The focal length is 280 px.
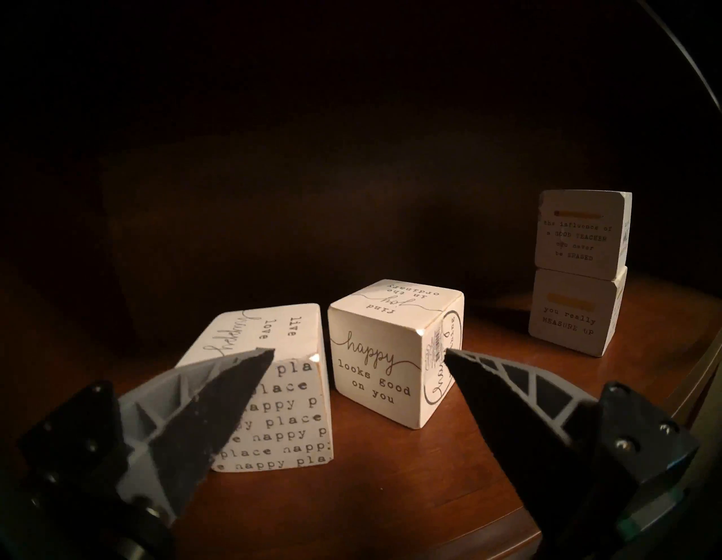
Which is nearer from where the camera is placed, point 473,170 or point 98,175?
point 98,175

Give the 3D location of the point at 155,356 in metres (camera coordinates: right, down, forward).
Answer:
(-0.236, 0.090, 0.289)

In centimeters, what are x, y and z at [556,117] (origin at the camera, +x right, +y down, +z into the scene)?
(32.4, -26.3, 38.8)

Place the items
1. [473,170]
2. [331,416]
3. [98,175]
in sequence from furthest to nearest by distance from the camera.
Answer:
[473,170] → [98,175] → [331,416]

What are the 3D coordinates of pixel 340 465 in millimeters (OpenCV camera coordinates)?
(-11, 111, 153)

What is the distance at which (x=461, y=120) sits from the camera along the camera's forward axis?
1.165ft

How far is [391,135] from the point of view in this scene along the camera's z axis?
1.114 ft

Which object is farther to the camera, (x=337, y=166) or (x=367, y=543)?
(x=337, y=166)

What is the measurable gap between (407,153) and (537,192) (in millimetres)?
239

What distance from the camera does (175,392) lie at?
72 mm

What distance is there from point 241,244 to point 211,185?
0.077m

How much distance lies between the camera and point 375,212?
361mm

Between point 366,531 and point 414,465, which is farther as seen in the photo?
point 414,465

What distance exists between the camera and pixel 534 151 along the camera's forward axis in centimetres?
39.5

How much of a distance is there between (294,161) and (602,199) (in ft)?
1.033

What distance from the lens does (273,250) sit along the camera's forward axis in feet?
1.123

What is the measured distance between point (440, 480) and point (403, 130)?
0.365 meters

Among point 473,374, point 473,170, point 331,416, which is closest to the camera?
point 473,374

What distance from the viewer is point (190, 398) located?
0.067m

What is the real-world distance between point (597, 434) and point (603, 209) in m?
0.236

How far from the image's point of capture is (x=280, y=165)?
318 millimetres

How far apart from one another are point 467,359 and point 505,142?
16.08 inches

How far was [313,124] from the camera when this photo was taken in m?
0.314
